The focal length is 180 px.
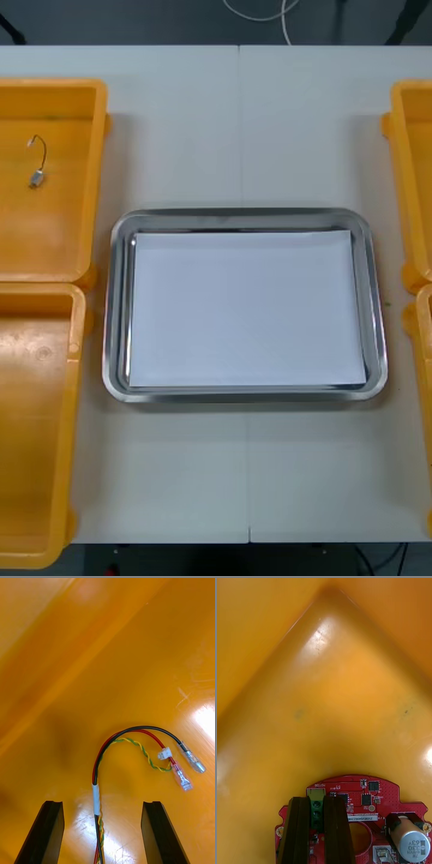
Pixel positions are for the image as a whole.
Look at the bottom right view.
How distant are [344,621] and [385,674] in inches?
1.41

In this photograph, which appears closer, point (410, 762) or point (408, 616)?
point (408, 616)

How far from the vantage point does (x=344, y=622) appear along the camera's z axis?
96mm

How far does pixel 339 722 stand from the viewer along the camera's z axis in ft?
0.34

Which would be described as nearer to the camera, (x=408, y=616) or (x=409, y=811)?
(x=408, y=616)

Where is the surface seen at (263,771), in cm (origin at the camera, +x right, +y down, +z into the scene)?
(-3.6, 3.0, 10.6)

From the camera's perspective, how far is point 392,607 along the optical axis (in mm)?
89

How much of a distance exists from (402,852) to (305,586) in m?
0.14

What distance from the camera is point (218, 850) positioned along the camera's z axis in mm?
112

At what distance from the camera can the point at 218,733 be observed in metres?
0.10

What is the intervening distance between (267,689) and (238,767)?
0.05 metres

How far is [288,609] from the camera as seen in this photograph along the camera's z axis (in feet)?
0.29

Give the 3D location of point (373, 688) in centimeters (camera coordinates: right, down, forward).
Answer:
(2.7, -1.8, 10.3)

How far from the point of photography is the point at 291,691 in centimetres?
10.0

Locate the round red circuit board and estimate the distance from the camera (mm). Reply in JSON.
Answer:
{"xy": [375, 796], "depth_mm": 109}

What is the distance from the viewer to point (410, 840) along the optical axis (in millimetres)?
93
